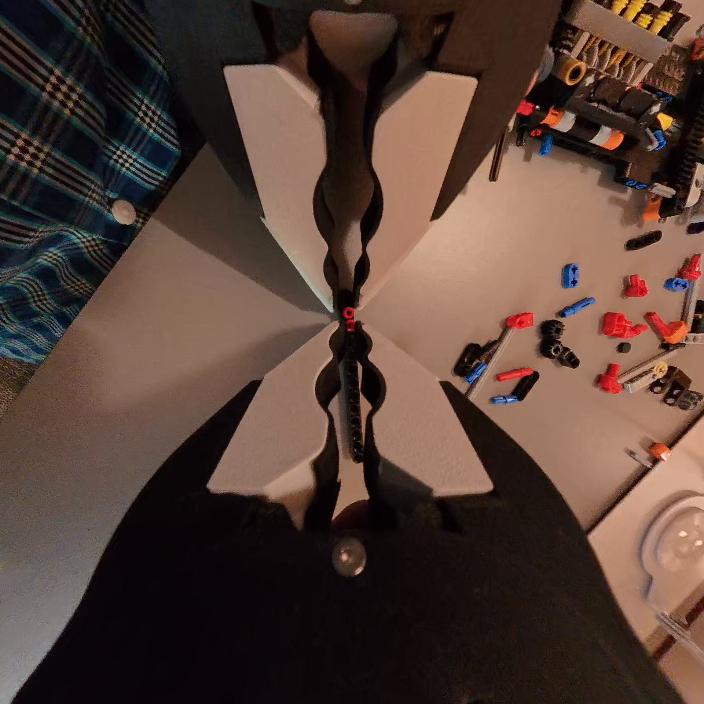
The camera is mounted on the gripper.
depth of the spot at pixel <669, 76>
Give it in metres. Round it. 0.17 m
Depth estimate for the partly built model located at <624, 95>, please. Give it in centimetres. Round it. 14 cm
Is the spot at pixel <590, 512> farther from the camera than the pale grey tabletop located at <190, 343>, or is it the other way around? the spot at pixel <590, 512>
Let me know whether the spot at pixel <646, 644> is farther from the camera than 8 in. yes
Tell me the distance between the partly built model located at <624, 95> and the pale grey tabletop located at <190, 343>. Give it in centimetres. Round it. 24 cm
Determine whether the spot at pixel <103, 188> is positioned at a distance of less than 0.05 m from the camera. no
